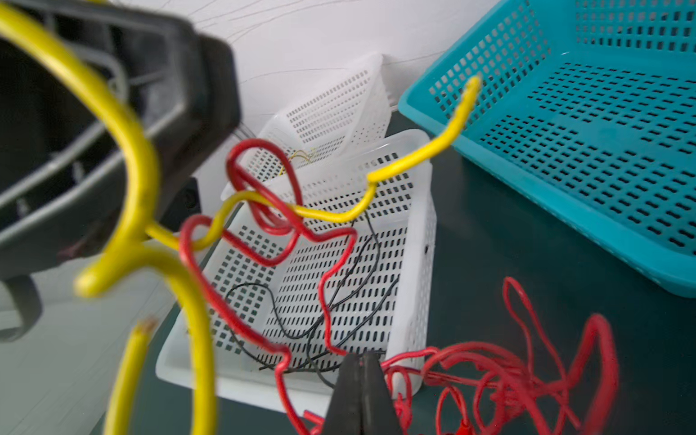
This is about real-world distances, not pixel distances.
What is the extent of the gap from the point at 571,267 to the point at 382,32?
44.8cm

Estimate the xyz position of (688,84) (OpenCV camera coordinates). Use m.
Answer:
(0.341, -0.124, 0.286)

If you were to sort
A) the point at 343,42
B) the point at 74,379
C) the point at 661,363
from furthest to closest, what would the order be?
the point at 74,379 → the point at 343,42 → the point at 661,363

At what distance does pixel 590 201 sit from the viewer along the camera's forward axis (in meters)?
0.28

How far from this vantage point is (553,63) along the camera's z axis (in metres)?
0.41

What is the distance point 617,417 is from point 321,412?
0.19 metres

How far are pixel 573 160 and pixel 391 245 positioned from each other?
0.22m

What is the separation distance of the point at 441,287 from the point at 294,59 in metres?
0.52

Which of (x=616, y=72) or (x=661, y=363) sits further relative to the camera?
(x=616, y=72)

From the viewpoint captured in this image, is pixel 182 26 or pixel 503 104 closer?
pixel 182 26

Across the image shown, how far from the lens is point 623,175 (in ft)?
0.91

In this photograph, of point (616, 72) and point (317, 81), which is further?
point (317, 81)

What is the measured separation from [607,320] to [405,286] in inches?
6.06

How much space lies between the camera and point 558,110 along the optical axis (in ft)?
1.19

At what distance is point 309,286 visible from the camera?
452mm

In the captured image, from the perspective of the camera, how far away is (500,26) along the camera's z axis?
0.38 metres

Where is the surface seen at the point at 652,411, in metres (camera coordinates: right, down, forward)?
(0.191, 0.113, 0.191)

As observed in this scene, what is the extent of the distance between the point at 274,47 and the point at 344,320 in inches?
20.65

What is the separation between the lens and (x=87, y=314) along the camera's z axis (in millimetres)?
623

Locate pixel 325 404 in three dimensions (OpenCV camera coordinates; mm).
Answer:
(-14, 117, 212)

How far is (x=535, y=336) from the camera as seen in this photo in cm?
25.0

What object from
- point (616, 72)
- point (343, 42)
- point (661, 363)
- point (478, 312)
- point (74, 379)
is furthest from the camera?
point (74, 379)

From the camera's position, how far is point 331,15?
52.0 cm
